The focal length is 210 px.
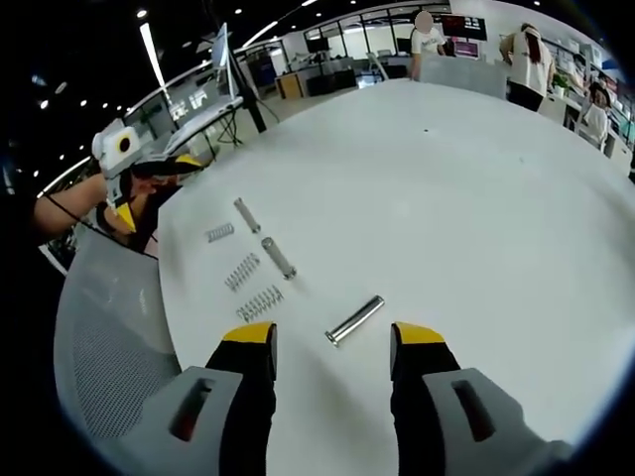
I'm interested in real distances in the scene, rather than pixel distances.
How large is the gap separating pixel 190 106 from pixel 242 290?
567.3cm

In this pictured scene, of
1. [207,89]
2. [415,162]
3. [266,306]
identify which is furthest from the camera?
[207,89]

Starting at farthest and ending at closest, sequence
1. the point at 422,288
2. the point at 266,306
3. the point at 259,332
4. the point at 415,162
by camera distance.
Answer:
1. the point at 415,162
2. the point at 266,306
3. the point at 422,288
4. the point at 259,332

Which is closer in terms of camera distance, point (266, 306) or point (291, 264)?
point (266, 306)

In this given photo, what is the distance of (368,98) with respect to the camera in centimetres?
63.5

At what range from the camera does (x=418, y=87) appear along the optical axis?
0.683 metres

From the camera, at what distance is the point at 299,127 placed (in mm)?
563

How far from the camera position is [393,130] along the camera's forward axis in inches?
16.16

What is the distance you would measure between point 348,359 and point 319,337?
34 millimetres

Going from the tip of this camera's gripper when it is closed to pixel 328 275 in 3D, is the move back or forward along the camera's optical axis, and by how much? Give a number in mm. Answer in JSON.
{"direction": "forward", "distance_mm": 91}

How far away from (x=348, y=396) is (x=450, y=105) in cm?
74.9

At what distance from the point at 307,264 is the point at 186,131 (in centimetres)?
55.9

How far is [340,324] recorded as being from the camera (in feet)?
0.580

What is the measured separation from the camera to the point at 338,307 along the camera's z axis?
0.190 meters

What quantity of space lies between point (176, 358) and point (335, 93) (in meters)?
5.042

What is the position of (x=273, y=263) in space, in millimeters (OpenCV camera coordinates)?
(-63, 34, 245)

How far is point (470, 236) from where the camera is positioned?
7.82 inches

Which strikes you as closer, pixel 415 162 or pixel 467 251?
pixel 467 251

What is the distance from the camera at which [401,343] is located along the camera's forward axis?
0.077 m

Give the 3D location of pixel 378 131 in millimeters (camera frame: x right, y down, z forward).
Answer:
(116, -231, 419)

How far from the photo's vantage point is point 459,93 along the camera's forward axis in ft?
1.911

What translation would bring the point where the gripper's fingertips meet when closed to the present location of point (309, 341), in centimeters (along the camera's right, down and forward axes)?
(-2.0, 3.5, 4.9)

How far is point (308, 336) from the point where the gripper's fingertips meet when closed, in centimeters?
6.4

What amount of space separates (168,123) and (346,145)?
558.4 centimetres

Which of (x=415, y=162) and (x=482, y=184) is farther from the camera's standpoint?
(x=415, y=162)

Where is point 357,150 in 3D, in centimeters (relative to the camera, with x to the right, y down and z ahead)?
(6.0, -16.3, 37.9)

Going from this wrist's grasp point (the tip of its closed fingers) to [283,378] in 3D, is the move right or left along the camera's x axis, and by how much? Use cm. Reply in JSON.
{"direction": "left", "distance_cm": 4.2}
